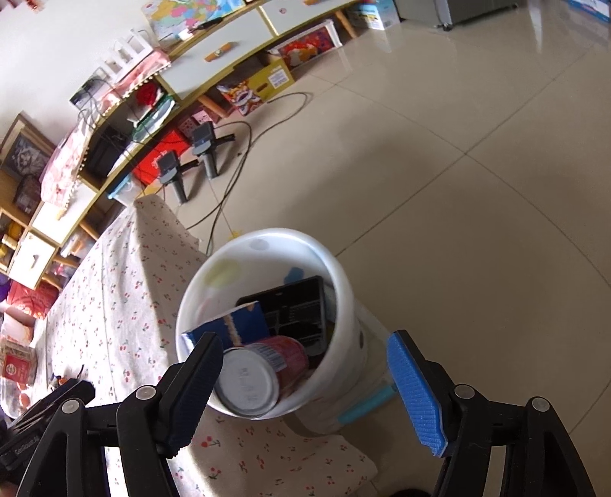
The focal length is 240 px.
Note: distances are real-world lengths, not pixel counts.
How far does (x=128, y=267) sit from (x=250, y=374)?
1.071ft

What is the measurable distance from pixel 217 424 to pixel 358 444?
0.291 metres

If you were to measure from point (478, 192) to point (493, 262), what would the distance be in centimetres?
17.0

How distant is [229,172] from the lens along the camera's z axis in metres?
0.860

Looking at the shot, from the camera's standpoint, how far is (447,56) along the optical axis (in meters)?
0.781

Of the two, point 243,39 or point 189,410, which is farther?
point 243,39

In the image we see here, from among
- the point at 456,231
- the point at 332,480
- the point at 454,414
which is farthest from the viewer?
the point at 456,231

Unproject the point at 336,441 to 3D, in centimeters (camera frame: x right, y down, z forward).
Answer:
(4.2, 24.9, 30.7)

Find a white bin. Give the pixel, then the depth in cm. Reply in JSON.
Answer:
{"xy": [344, 289], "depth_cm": 22.8}

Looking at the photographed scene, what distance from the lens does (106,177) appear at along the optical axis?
0.930 metres

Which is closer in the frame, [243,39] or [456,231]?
[456,231]

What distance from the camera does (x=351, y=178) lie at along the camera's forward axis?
0.653 m

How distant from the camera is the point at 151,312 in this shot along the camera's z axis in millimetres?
309

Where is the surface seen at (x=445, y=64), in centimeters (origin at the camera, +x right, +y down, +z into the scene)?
(54.4, -74.4, 75.8)

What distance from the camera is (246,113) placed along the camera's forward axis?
3.305ft

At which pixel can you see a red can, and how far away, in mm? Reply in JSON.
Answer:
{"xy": [263, 370], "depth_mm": 171}

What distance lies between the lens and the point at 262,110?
99.3 cm

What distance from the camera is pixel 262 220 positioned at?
700 mm

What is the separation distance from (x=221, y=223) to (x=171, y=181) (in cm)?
29.0

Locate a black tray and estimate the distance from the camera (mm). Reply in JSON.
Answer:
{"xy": [293, 309], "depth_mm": 300}

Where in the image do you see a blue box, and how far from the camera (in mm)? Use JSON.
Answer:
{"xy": [233, 325], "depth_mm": 245}
